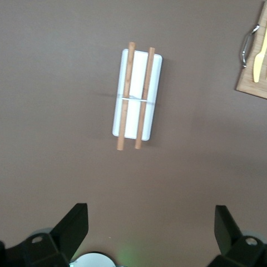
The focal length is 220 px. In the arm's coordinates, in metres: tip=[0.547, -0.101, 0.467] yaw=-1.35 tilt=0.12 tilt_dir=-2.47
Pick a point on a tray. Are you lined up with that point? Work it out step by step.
Tray: pixel (137, 83)
Going straight down, the gripper lands at: (153, 125)
Offset right in the picture ≈ -0.035 m
Offset up in the picture ≈ 0.115 m
Picture right, in the arm's axes = (cos(yaw), sin(yaw)) = (cos(-1.35), sin(-1.35)) = (0.219, -0.976)
Picture up, in the arm's axes = (-sin(yaw), cos(yaw)) = (0.976, 0.219)
Move = offset right · picture right + offset up · picture up = -0.035 · (0.219, -0.976) + 0.115 · (0.976, 0.219) = (0.105, 0.059) m
Goal = tip + move = (0.547, -0.101) + (0.105, 0.059) = (0.652, -0.042) m
Distance to move = √(0.105² + 0.059²) = 0.120 m
Lined up (within 0.02 m)? 0.120 ≥ 0.02, so no
